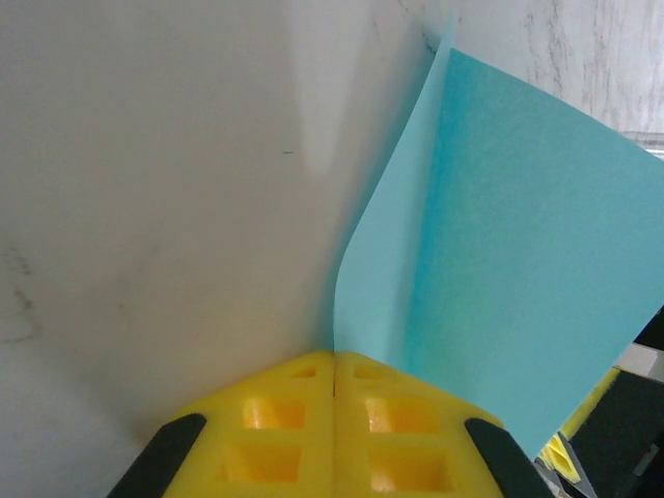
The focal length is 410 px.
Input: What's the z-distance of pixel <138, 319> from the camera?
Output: 60 millimeters.
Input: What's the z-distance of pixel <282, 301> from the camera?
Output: 81 millimeters.
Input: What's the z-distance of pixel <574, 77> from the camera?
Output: 181 millimeters.
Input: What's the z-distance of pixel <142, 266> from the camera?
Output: 59 millimeters.
